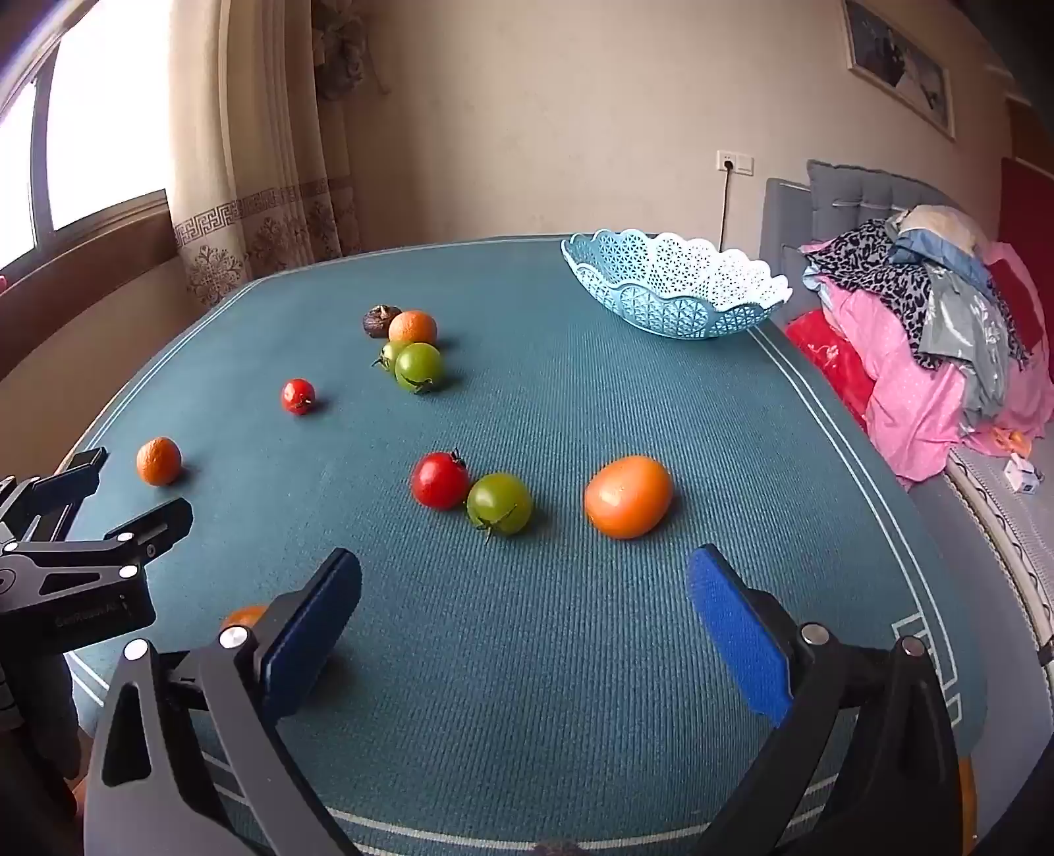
Looking at the red tomato @ (441,473), how wide is it (cm)?
about 3.0 cm
how far apart the red tomato @ (441,473) and the glossy green tomato @ (499,500)
Report lengths in cm.
about 3.5 cm
What's the grasp width for the glossy green tomato @ (499,500) (cm)?
about 3.0 cm
Planning a pinch grasp on the smooth oval orange fruit @ (631,494): how wide is it (cm)?
about 4.1 cm
